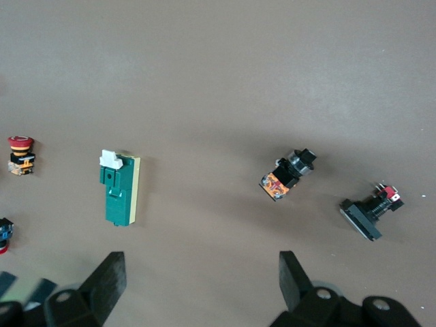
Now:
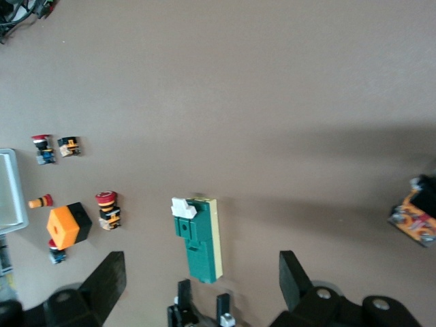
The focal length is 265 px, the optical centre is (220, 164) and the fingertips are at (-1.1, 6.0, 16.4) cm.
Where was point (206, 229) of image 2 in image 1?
[128, 181]
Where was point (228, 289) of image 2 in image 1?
[137, 233]
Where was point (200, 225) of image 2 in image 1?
[124, 176]
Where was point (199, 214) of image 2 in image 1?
[124, 167]
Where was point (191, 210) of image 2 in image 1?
[119, 162]
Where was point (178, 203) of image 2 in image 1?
[107, 155]
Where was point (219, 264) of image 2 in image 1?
[133, 212]
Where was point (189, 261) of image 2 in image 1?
[106, 206]
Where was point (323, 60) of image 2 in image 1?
[241, 68]
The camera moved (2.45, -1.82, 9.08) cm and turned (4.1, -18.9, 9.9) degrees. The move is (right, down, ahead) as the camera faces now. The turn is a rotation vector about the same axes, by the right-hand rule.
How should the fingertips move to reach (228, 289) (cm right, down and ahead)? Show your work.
Match in image 1: (137, 233)
Lens distortion: small
With the camera's turn undone = (137, 233) rotated by (-4.1, 18.9, -9.9) degrees = (240, 256)
Parallax in y = 256 - 289 = -33 px
Pixels from centre = 256 - 164 = 92 px
Depth = (focal length * move down - pixels from centre * move ahead) / parallax = (265 * (-1.82) - 92 * 9.08) / (-33) = (-482.3 - 835.36) / (-33) = -1317.66 / (-33) = 39.9 cm
Right of the camera ≈ 1.3 cm
Down from the camera ≈ 19.0 cm
From the fingertips = (right, down, depth) - fingertips = (1.3, 19.0, 39.9) - (-1.1, 6.0, 16.4) = (2.4, 13.0, 23.5) cm
Between the fingers? no
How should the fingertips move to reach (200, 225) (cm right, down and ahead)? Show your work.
Match in image 1: (124, 176)
Lens distortion: small
With the camera's turn undone = (124, 176) rotated by (-4.1, 18.9, -9.9) degrees = (219, 202)
Parallax in y = 202 - 225 = -23 px
Pixels from centre = 202 - 164 = 38 px
Depth = (focal length * move down - pixels from centre * move ahead) / parallax = (265 * (-1.82) - 38 * 9.08) / (-23) = (-482.3 - 345.04) / (-23) = -827.34 / (-23) = 36.0 cm
Right of the camera = (x - centre x) * depth / focal length = (200 - 220) * 36.0 / 265 = -2.7 cm
Down from the camera = (y - centre y) * depth / focal length = (225 - 164) * 36.0 / 265 = 8.3 cm
From the fingertips = (right, down, depth) - fingertips = (-2.7, 8.3, 36.0) - (-1.1, 6.0, 16.4) = (-1.6, 2.3, 19.6) cm
Between the fingers? no
